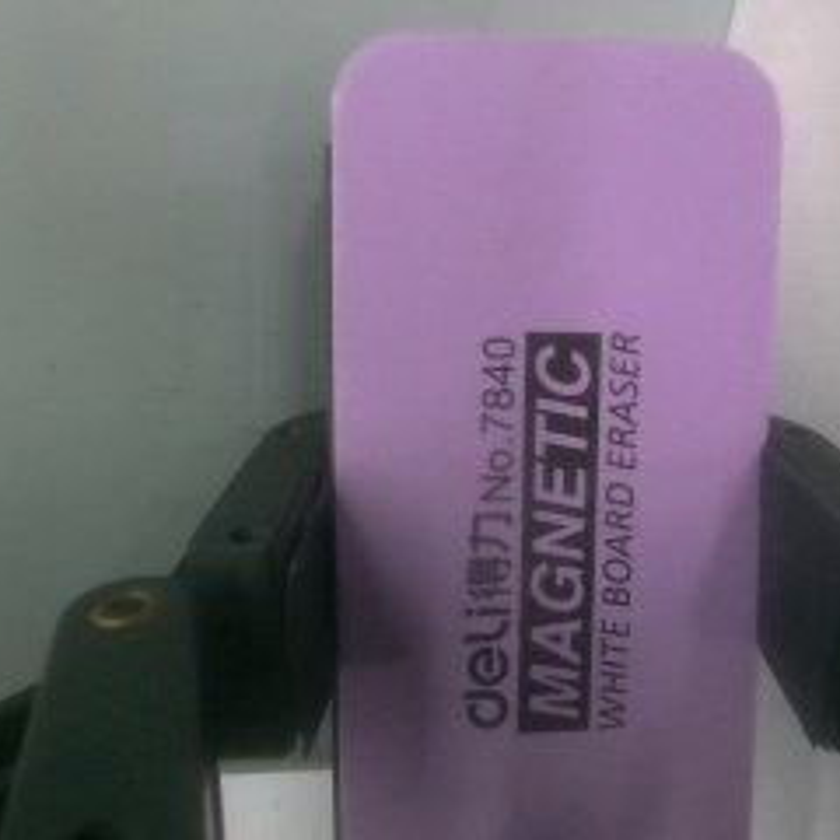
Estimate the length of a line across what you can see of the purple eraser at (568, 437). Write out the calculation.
Real span: about 4.7 cm
Opposite edges: (334, 437), (761, 437)
Apparent span = 761 - 334 = 427 px
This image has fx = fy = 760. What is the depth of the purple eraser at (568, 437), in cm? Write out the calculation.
Depth = focal length * real span / apparent span = 760 * 4.7 / 427 = 8.4 cm
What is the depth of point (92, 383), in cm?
17.0
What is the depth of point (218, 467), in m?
0.170
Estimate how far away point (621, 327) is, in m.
0.081
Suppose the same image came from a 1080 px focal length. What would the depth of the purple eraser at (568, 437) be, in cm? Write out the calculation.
Depth = focal length * real span / apparent span = 1080 * 4.7 / 427 = 11.9 cm
